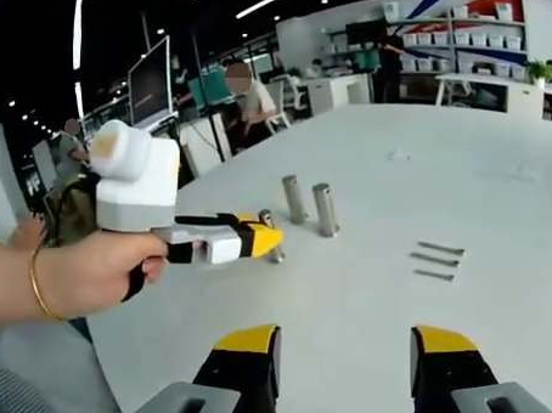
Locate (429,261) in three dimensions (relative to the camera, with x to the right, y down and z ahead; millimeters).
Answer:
(155, 57, 225)

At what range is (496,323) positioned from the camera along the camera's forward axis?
13.7 cm

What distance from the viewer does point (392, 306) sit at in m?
0.20

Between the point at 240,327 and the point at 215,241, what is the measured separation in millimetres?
92

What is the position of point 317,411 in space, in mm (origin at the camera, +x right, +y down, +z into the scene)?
(21, 146, 140)

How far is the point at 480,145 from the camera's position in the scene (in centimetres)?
43.1

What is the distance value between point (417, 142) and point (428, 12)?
552.9 cm

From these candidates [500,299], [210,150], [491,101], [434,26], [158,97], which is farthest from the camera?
[434,26]

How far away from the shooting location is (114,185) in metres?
0.15

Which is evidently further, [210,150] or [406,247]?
[210,150]

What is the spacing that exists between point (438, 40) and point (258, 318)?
5697mm

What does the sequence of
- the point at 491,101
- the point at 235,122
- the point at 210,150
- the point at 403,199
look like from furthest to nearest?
the point at 491,101
the point at 235,122
the point at 210,150
the point at 403,199

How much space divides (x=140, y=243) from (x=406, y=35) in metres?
5.90

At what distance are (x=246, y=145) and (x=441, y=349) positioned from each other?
2.58 m

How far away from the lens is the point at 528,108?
1490mm

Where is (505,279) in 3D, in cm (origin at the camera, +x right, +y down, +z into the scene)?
(21.4, 7.2, 16.6)

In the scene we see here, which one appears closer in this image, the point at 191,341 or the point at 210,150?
the point at 191,341

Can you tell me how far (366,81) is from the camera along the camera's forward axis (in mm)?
3591

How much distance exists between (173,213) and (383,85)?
4.42 m

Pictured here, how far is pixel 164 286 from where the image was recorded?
1.029 ft

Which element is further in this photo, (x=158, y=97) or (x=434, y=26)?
(x=434, y=26)

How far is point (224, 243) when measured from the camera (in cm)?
20.8

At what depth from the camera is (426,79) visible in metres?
4.08
